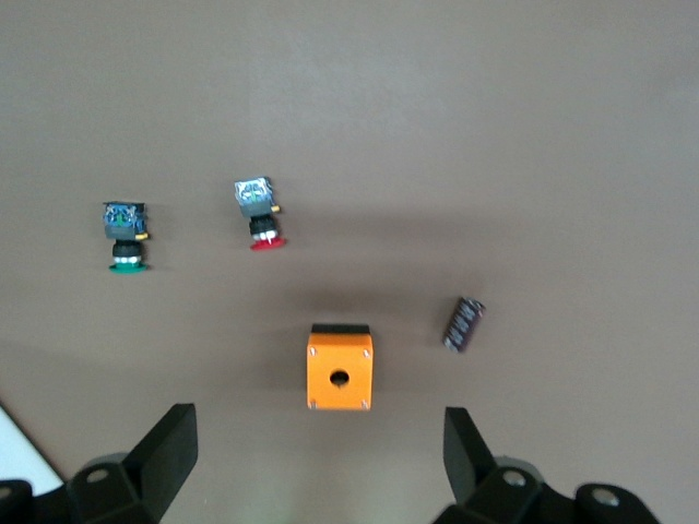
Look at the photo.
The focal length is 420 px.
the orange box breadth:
7.1 cm
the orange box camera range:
46.5 cm
